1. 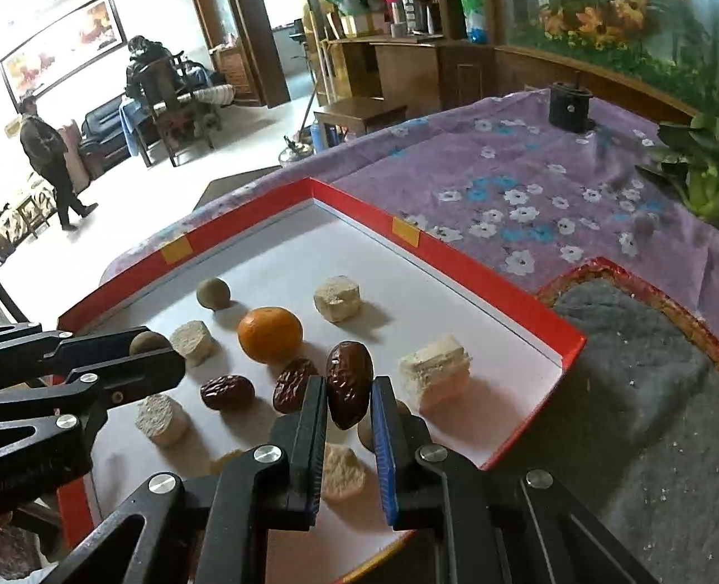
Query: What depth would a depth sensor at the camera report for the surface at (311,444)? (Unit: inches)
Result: 3.2 inches
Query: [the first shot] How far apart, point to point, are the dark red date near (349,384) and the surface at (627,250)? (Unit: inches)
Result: 10.0 inches
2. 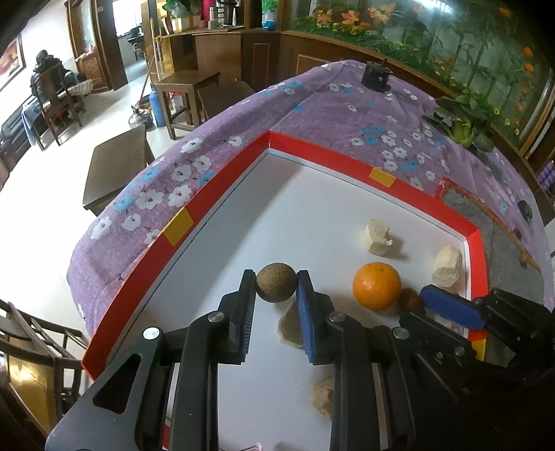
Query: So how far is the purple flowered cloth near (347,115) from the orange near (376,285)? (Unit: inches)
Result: 11.2 inches
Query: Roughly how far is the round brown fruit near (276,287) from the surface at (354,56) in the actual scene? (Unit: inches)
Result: 53.8 inches
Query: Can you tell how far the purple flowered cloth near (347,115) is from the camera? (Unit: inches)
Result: 11.5 inches
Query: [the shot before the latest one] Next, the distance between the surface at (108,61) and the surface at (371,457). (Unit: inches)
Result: 199.9 inches
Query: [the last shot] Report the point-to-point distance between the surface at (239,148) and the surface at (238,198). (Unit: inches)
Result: 3.1 inches
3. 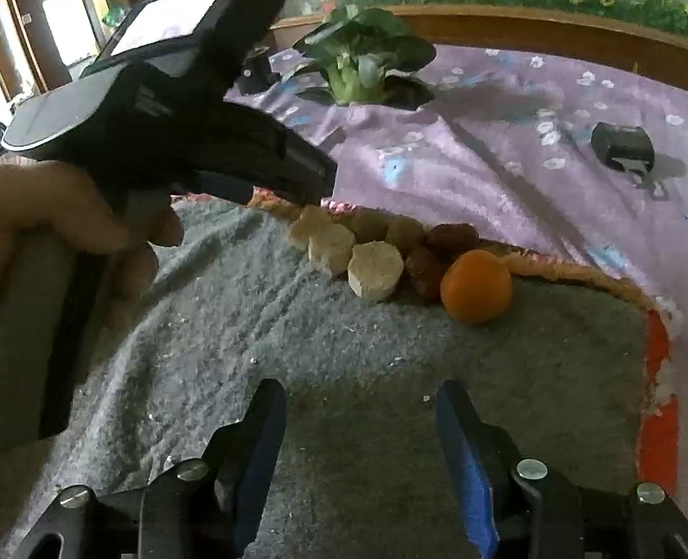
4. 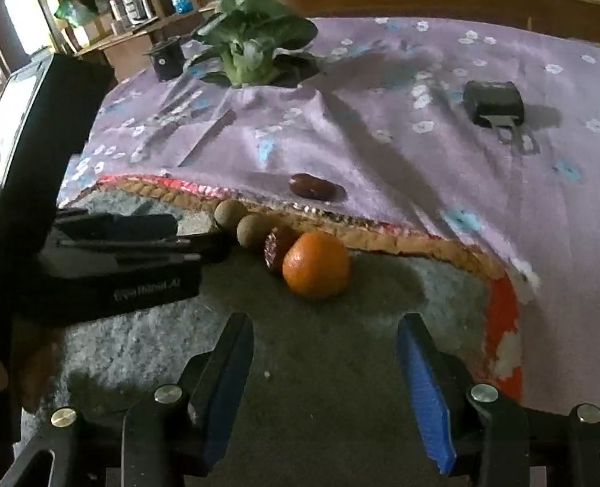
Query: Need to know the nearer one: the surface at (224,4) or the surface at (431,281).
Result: The surface at (431,281)
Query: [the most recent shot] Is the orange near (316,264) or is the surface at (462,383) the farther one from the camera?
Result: The orange near (316,264)
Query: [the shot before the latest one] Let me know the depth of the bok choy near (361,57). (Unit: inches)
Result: 14.5 inches
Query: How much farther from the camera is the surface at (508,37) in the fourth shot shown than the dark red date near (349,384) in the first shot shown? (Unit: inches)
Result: 10.9 inches
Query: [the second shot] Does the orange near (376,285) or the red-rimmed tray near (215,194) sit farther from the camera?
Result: The red-rimmed tray
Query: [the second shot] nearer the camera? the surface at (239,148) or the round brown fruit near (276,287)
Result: The round brown fruit near (276,287)
